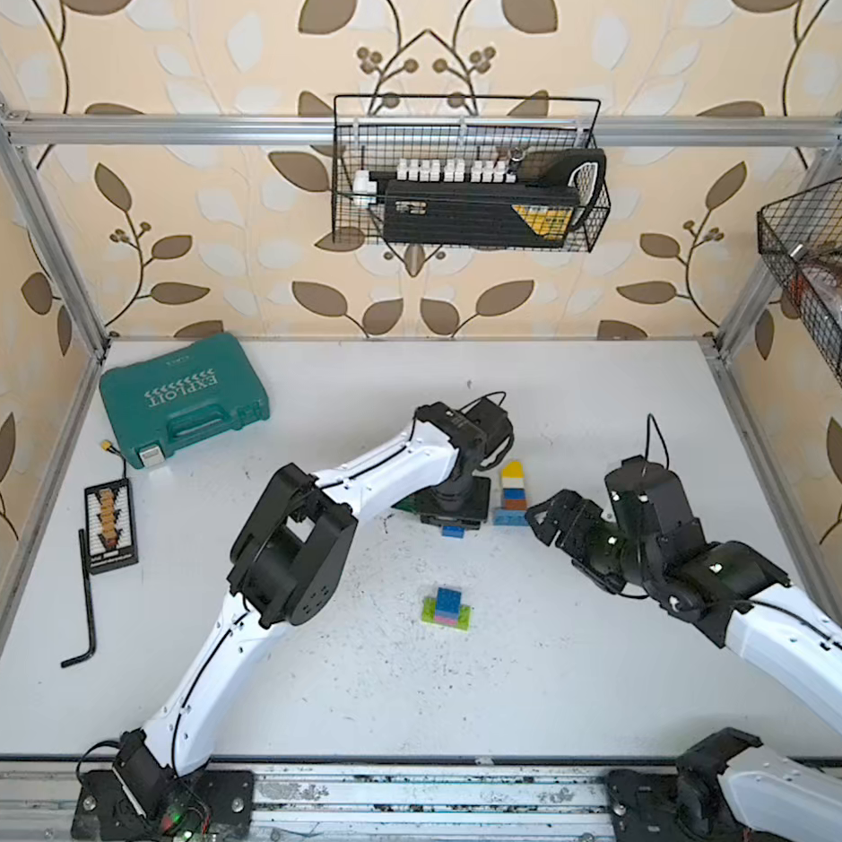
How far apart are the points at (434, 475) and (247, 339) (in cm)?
65.5
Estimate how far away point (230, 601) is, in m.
0.63
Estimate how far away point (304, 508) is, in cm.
63.6
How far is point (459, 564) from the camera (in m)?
0.95
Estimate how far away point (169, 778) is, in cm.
64.1
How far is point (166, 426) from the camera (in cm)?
105.4
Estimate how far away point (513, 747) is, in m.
0.80
